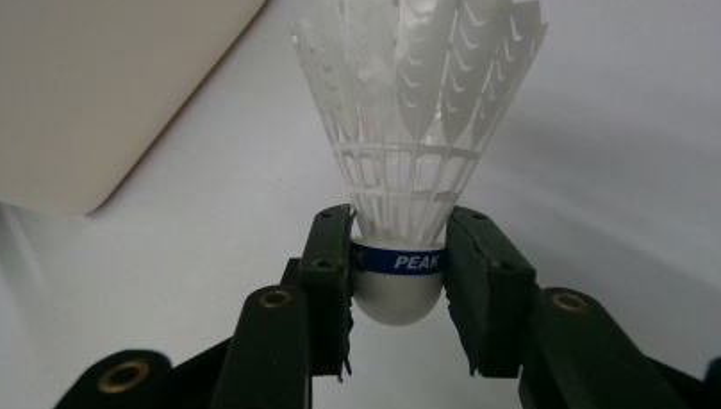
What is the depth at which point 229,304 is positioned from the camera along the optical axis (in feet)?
0.69

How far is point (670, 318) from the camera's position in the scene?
0.438 ft

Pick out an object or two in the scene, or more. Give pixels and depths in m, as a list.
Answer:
- shuttlecock [409, 127]: 0.070 m

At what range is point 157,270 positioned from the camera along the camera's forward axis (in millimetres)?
242

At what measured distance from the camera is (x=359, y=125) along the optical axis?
0.239 ft

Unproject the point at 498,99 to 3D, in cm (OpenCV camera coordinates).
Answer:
(2.5, -1.9, 7.1)

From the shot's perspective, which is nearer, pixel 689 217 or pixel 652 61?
pixel 689 217

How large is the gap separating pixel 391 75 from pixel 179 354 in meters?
0.21

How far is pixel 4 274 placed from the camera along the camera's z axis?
0.31 m

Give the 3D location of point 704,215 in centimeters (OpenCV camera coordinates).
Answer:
(12.5, 0.4, 14.1)

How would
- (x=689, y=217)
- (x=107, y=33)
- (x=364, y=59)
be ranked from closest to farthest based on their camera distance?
1. (x=364, y=59)
2. (x=689, y=217)
3. (x=107, y=33)

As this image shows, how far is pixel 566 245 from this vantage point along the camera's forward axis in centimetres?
15.5

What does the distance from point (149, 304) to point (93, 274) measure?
0.07 m

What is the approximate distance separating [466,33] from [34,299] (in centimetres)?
35.1

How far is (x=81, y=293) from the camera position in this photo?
26.4 centimetres

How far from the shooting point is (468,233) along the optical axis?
8.0cm

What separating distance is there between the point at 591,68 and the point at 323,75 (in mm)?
158

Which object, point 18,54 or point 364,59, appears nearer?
point 364,59
